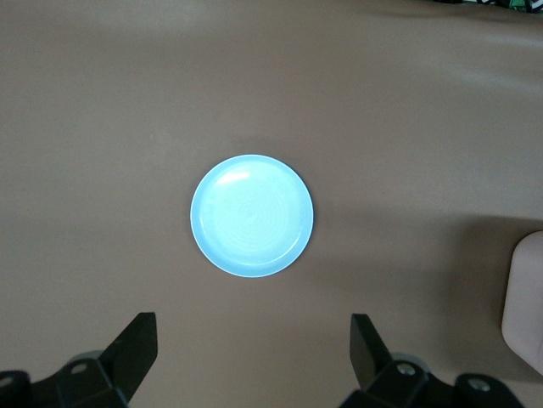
| viewer distance to the blue plate at column 252, row 215 | 51 centimeters |
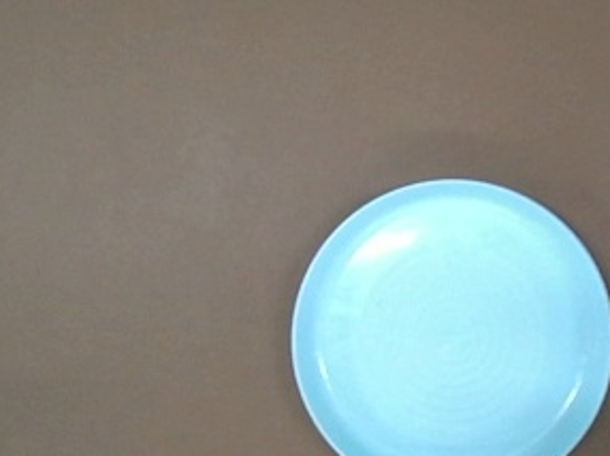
| viewer distance to the blue plate at column 453, row 339 | 48 centimeters |
